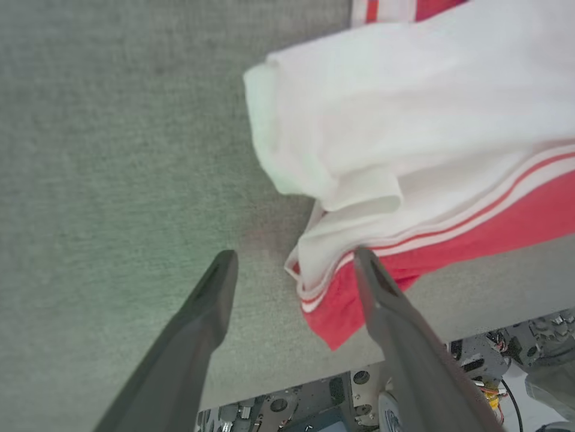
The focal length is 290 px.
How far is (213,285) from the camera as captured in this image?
0.294ft

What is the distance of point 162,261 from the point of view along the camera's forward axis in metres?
0.13

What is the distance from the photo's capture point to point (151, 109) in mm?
104

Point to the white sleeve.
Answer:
(427, 108)

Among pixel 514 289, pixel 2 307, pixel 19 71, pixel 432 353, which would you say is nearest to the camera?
pixel 432 353

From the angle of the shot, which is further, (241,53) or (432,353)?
(241,53)

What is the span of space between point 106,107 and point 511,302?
0.843ft

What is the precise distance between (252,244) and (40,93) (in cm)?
9.2

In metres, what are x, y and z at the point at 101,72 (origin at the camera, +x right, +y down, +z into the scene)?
(-0.060, -0.047, 0.095)

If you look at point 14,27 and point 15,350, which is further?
point 15,350

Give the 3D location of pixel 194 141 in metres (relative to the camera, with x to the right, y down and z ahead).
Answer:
(-0.034, -0.028, 0.111)

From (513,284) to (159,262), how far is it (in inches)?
8.36

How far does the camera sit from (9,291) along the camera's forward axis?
124 millimetres

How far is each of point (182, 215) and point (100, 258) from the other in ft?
0.13

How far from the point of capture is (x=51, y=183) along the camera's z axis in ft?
0.36

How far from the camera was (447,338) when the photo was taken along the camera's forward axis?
202mm

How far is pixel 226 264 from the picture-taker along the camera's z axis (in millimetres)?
99

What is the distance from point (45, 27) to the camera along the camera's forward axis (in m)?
0.09
